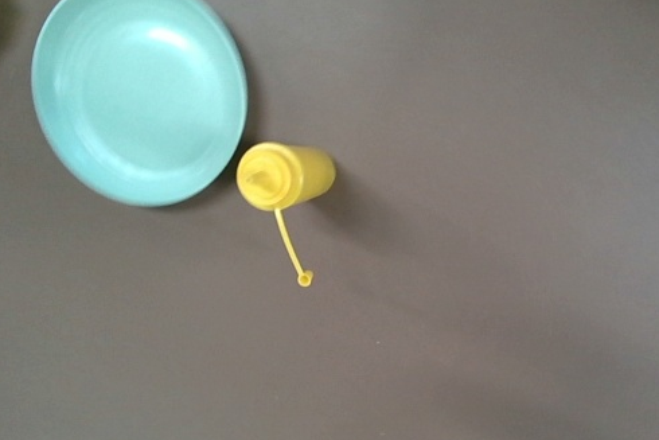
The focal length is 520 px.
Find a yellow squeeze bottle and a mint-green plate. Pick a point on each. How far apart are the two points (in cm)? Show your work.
Yellow squeeze bottle: at (279, 176), depth ≈ 36.0 cm
Mint-green plate: at (141, 85), depth ≈ 48.7 cm
Offset in the image plane ≈ 19.5 cm
Depth offset = 48.7 − 36.0 = 12.7 cm
Straight-line distance = √(offset in the image plane² + depth offset²) = √(19.5² + 12.7²) = 23.3 cm
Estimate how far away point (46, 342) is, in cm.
56.4
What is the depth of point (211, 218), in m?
0.52
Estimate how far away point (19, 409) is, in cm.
58.6
